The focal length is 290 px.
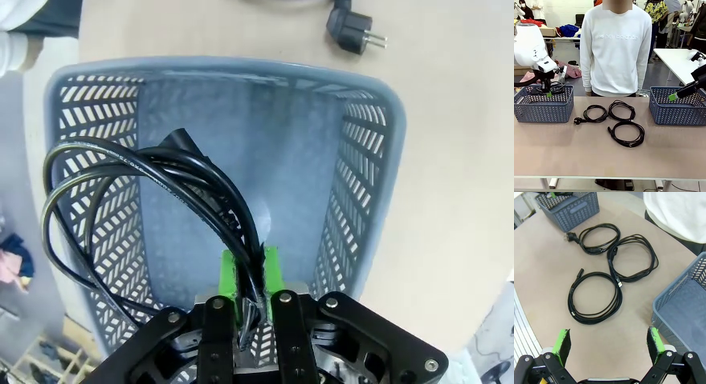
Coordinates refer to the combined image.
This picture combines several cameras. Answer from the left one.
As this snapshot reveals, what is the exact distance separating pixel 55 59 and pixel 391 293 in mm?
1539

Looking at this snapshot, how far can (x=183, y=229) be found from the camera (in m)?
0.32

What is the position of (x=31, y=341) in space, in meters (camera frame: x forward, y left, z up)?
(1.762, 1.988, -1.278)

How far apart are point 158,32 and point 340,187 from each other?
9.09 inches

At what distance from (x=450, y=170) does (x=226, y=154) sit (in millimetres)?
238

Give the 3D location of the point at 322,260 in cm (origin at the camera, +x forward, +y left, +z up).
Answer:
(28.9, -6.7, -6.7)

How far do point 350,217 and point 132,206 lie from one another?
22.0 cm

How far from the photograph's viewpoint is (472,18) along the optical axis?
0.20 metres

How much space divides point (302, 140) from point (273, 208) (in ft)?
0.25

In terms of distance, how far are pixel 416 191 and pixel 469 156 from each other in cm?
7.5

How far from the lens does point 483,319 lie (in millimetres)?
333

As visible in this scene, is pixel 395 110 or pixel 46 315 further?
pixel 46 315

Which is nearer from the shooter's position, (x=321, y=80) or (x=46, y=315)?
(x=321, y=80)

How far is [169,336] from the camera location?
0.293 ft

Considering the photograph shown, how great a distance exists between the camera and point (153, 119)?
0.900ft

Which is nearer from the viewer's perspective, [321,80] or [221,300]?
[221,300]

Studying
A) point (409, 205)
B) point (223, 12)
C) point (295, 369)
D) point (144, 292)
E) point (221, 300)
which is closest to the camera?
point (295, 369)

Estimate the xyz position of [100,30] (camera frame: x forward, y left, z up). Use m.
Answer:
(0.246, 0.171, 0.181)

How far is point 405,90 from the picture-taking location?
240 millimetres

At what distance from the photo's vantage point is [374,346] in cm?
8.3

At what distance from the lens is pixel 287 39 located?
0.24 meters

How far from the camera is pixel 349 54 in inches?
9.25

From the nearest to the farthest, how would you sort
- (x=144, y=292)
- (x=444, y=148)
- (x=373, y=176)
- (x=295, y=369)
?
(x=295, y=369)
(x=373, y=176)
(x=444, y=148)
(x=144, y=292)
